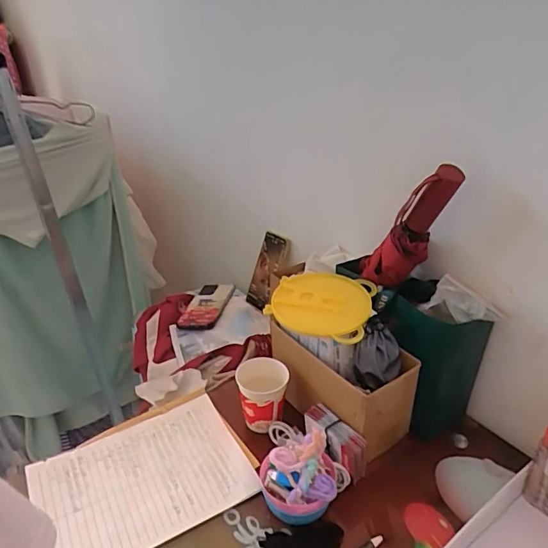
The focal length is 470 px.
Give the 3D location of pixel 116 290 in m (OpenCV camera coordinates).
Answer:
(-0.344, 0.037, 1.025)

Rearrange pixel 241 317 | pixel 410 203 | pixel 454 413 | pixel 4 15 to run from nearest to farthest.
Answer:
pixel 410 203 → pixel 454 413 → pixel 241 317 → pixel 4 15

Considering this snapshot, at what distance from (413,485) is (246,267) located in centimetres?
108.1

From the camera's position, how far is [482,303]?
582 mm

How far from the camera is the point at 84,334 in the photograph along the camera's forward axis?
3.330 ft

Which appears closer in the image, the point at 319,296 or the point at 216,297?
the point at 319,296

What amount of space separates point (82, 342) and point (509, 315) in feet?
2.743

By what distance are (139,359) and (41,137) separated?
44.4 cm

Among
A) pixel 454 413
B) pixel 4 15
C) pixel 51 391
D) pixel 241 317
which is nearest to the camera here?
pixel 454 413

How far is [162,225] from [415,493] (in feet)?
3.299

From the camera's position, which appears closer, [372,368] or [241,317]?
[372,368]

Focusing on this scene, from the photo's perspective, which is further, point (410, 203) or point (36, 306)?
point (36, 306)

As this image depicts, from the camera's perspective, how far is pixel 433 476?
596mm

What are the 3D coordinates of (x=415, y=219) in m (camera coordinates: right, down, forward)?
(0.179, -0.068, 0.595)

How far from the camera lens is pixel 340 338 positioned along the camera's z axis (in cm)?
58.5

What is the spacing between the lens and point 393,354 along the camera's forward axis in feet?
1.935

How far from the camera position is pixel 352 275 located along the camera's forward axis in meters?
0.689

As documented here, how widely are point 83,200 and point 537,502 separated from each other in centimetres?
93.0

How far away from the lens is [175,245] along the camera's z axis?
1.457 metres

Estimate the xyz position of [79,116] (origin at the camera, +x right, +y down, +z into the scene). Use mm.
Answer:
(-451, -365, 1090)

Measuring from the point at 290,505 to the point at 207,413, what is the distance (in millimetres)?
216

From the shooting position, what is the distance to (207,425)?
0.671m

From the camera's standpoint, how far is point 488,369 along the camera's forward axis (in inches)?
25.31
